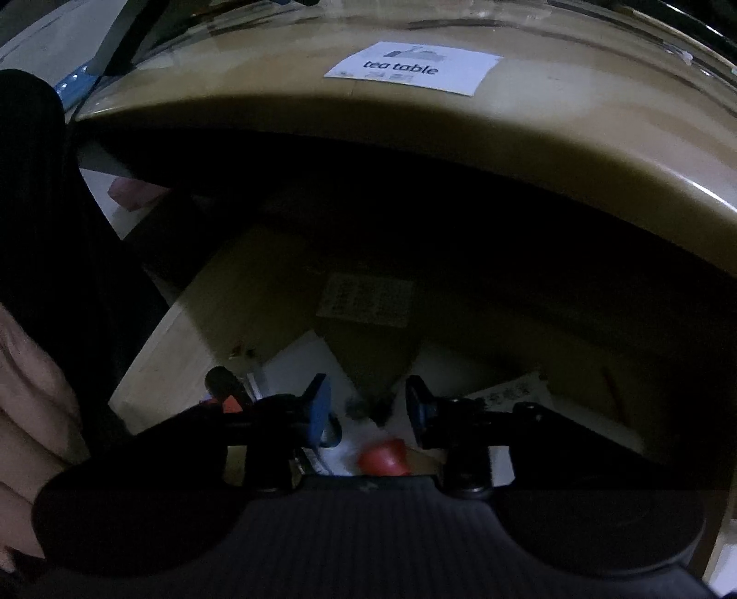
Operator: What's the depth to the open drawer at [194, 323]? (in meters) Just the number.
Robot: 0.279
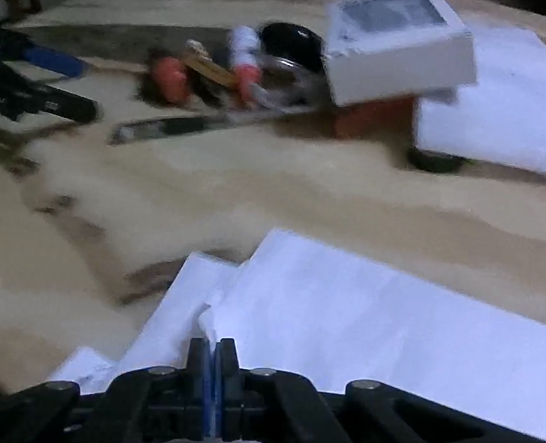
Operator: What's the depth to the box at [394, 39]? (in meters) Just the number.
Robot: 0.254
